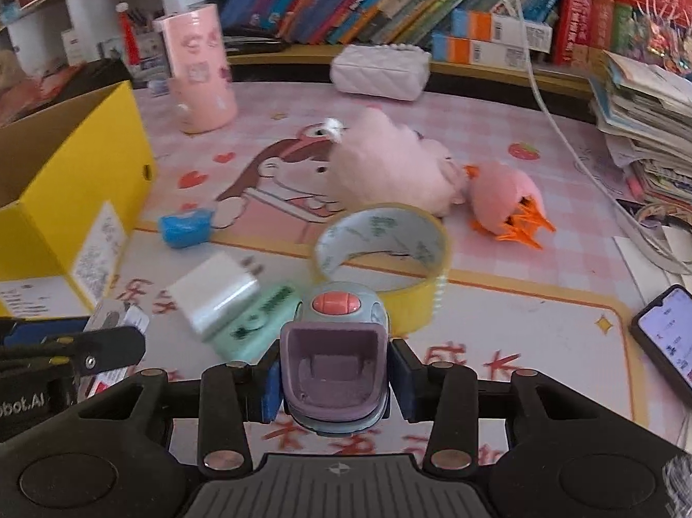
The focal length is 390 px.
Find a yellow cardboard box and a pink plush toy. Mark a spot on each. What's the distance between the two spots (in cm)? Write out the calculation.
Yellow cardboard box: at (39, 210), depth ~ 19.2 cm
Pink plush toy: at (380, 161), depth ~ 26.9 cm
Offset in the image plane ~ 22.6 cm
Depth offset = 26.9 - 19.2 = 7.7 cm
Straight-line distance = sqrt(offset in the image plane**2 + depth offset**2) = sqrt(22.6**2 + 7.7**2) = 23.9 cm
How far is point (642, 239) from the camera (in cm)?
26.3
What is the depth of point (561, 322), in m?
0.229
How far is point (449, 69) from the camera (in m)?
0.499
